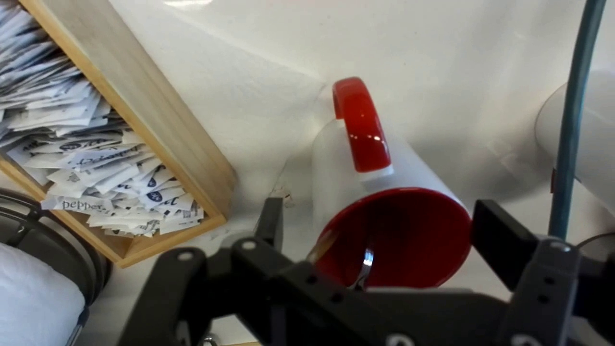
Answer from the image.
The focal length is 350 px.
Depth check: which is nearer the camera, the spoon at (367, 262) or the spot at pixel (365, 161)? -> The spot at pixel (365, 161).
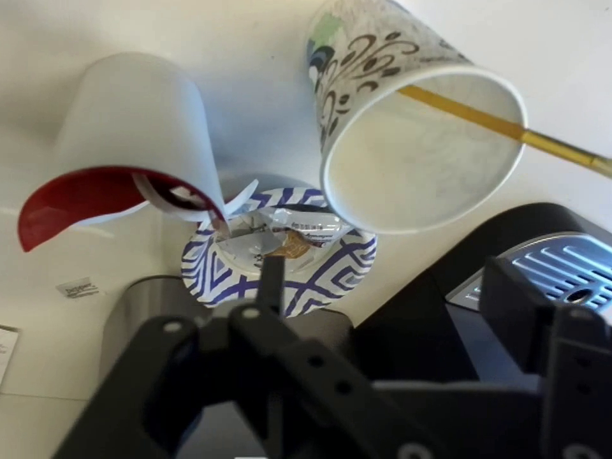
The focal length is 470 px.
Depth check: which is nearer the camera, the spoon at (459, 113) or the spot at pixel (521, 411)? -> The spot at pixel (521, 411).
